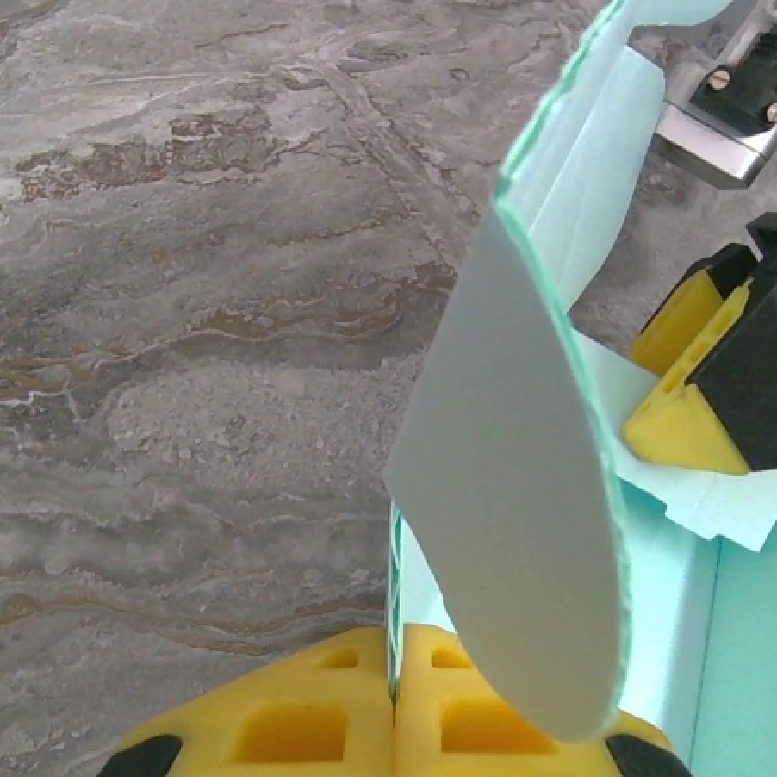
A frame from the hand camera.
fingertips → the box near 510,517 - 0.044 m.
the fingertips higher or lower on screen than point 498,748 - Higher.
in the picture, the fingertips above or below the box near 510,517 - Below.
